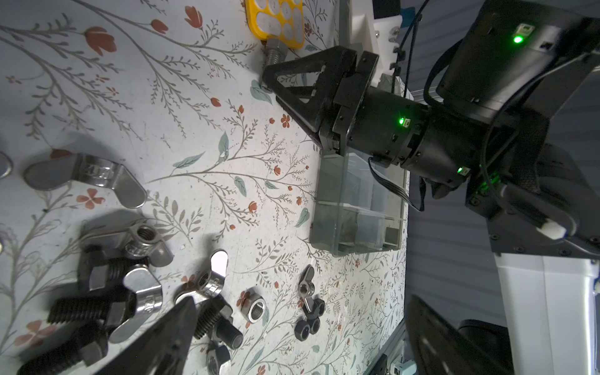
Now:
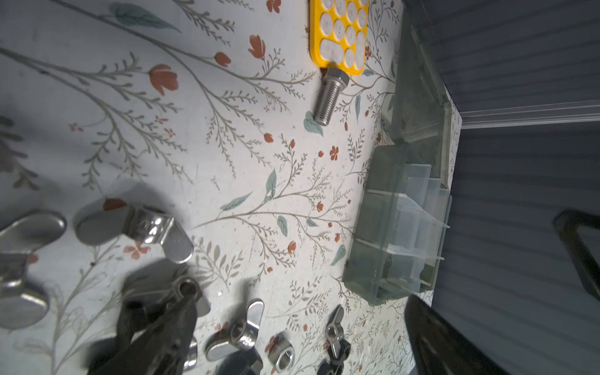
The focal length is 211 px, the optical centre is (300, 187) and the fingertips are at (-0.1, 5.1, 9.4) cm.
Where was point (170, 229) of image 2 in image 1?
[121, 176]
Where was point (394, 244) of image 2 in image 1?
[355, 205]
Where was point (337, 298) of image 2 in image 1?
[306, 259]
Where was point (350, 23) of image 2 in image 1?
[285, 0]
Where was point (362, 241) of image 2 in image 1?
[322, 202]
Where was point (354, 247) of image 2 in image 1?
[317, 210]
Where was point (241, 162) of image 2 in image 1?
[190, 123]
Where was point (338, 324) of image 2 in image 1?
[309, 281]
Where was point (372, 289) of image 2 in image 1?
[333, 241]
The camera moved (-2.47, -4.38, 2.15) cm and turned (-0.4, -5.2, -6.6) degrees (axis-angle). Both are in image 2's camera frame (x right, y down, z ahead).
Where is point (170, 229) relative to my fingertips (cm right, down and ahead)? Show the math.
In image 1: (121, 176)
Lens distortion: small
Without the rotation = (121, 176) rotated by (0.4, 5.2, 6.6) degrees = (154, 157)
Parallax in y = 157 - 229 = -72 px
Pixels from centre = 157 - 187 = -30 px
Depth = (focal length * move down - pixels from centre * move ahead) / parallax = (211 * (-4.38) - (-30) * 2.15) / (-72) = (-924.18 - (-64.5)) / (-72) = -859.68 / (-72) = 11.9 cm
Right of the camera: about -7.3 cm
Down from the camera: about 2.2 cm
From the fingertips = (right, down, depth) - fingertips = (-7.3, 2.2, 11.9) - (-0.1, 5.1, 9.4) = (-7.2, -2.9, 2.5) cm
Is that point where the fingertips would close? no
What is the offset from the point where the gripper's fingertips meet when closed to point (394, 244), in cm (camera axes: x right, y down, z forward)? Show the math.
In image 1: (355, 205)
Lens distortion: small, but non-square pixels can throw off triangulation
Estimated depth: about 31.8 cm
Right of the camera: about 14.3 cm
Down from the camera: about 8.0 cm
From the fingertips = (right, down, depth) - fingertips = (14.3, 8.0, 31.8) - (-0.1, 5.1, 9.4) = (14.4, 2.9, 22.4) cm
Is that point where the fingertips would close? no
